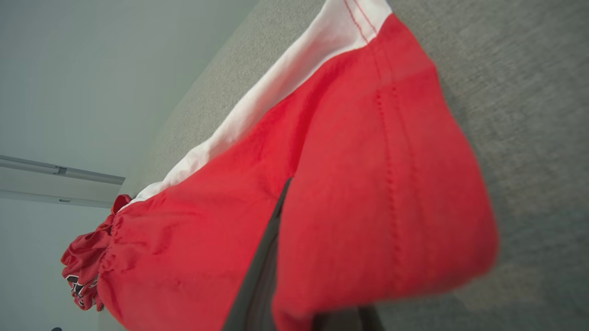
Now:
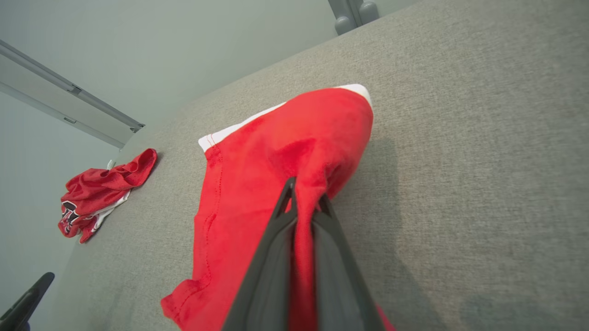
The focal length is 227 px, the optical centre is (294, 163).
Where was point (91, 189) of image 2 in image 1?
[83, 255]
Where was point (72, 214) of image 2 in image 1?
[77, 286]
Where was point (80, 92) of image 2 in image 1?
[66, 170]
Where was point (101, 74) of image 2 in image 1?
[74, 145]
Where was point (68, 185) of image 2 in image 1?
[63, 260]
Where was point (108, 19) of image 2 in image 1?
[53, 91]
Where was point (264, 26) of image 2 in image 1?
[197, 34]
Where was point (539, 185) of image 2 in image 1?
[498, 29]
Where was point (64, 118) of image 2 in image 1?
[59, 200]
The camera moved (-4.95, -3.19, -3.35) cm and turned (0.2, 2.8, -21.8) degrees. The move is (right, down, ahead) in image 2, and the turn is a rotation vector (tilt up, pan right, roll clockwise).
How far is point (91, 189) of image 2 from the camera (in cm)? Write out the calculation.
Match in image 1: (83, 255)
Lens distortion: too large to triangulate
Depth ≈ 35.5 cm
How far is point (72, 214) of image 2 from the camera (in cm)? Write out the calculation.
Match in image 1: (77, 286)
Lens distortion: too large to triangulate
Depth ≈ 35.9 cm
